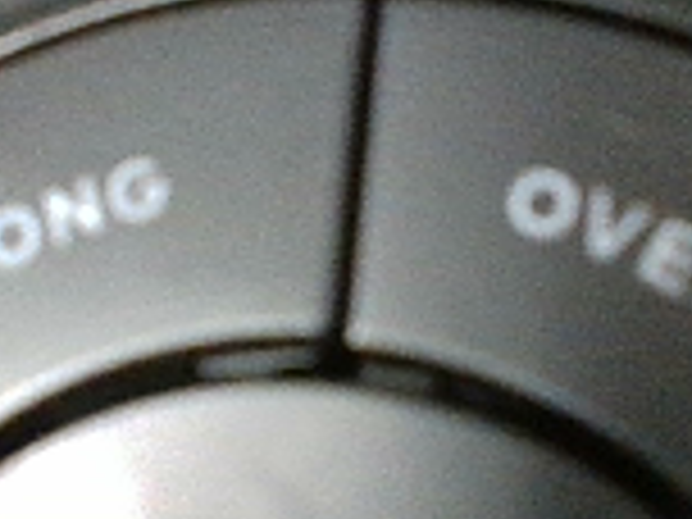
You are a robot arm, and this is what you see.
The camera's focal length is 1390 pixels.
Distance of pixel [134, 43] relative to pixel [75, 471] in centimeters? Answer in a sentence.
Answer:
The estimated distance from pixel [134, 43] to pixel [75, 471] is 1.6 cm.
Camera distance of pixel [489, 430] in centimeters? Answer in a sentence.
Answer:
The distance from the camera to pixel [489, 430] is 4.8 cm.
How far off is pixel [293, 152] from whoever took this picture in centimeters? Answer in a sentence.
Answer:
The photo places pixel [293, 152] at a depth of 5.0 cm.
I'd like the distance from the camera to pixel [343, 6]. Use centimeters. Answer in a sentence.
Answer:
Pixel [343, 6] is at a depth of 5.1 cm.
